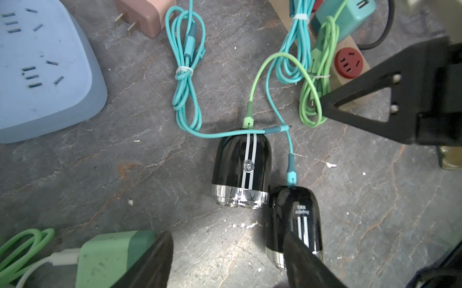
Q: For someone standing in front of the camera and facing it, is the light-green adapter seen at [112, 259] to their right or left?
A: right
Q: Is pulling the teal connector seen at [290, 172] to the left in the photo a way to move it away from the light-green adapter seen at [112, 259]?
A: no
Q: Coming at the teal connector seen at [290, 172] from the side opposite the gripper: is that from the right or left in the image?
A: right
